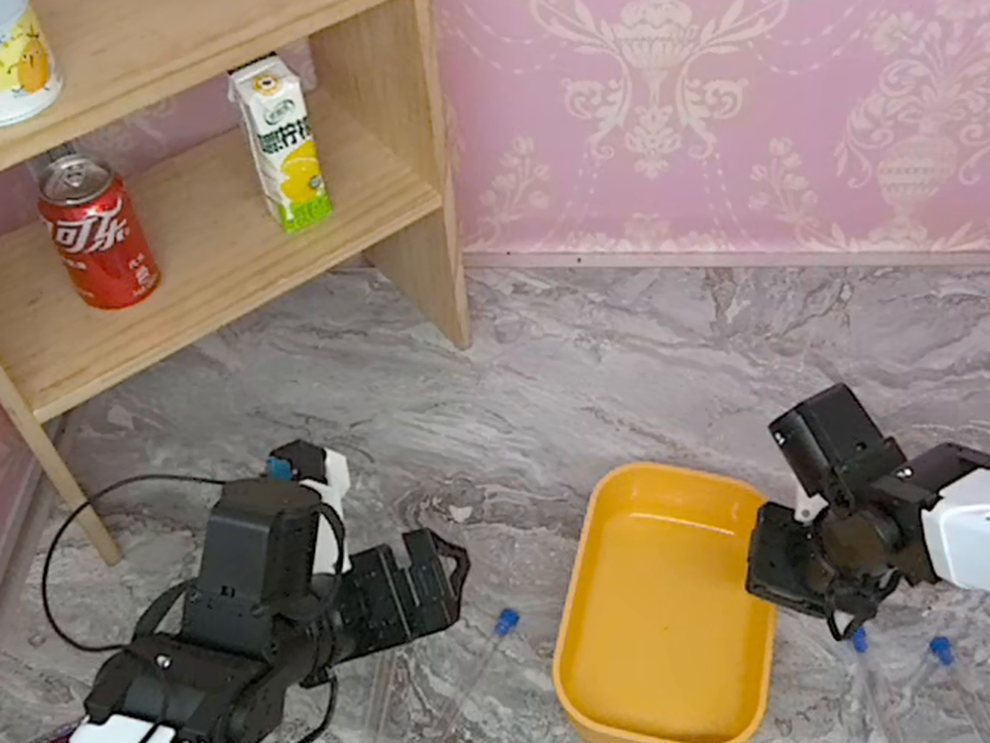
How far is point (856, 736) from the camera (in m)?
0.90
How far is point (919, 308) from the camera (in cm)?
119.8
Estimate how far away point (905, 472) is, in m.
0.70
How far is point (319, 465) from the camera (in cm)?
76.2
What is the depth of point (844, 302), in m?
1.20
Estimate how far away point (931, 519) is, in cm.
65.2
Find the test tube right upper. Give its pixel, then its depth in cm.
(942, 647), 95.2 cm
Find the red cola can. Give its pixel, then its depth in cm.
(87, 204), 82.1 cm
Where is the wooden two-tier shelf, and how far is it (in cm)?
(89, 151), 115.6 cm
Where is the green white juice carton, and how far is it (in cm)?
(270, 98), 86.7 cm
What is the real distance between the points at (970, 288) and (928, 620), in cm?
40.4
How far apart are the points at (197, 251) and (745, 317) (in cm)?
55.0
